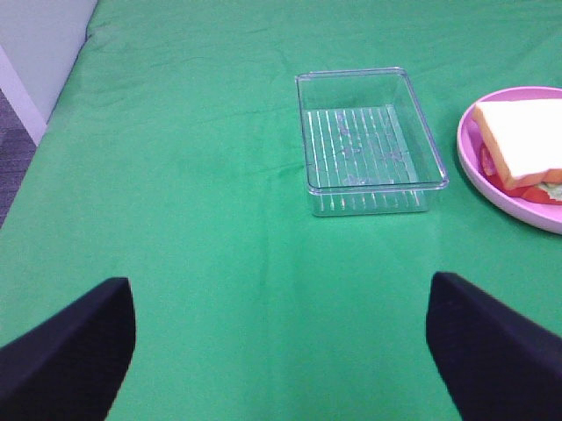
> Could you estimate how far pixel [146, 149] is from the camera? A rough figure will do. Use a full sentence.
Pixel [146, 149] is at a depth of 20 in.
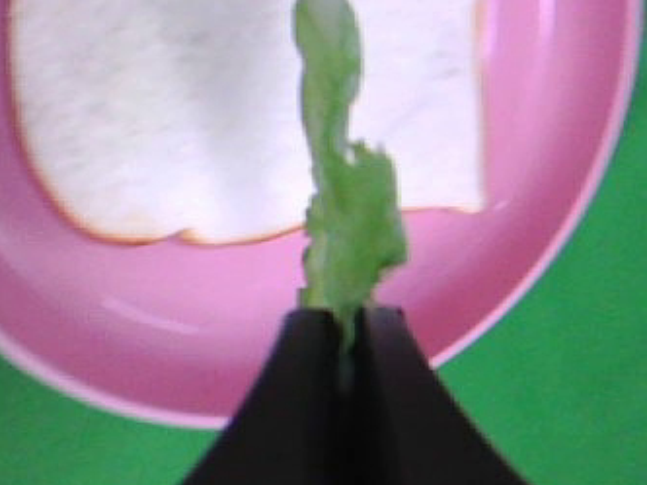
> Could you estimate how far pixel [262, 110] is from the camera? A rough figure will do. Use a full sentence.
Pixel [262, 110] is at a depth of 10 in.
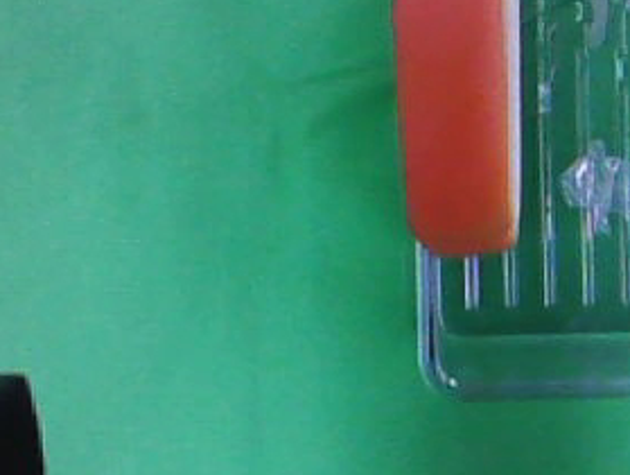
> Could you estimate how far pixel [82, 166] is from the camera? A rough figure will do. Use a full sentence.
Pixel [82, 166] is at a depth of 12 in.
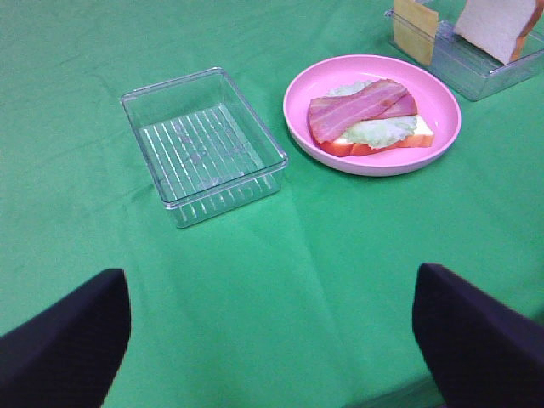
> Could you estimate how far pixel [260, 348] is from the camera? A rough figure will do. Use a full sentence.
Pixel [260, 348] is at a depth of 14 in.
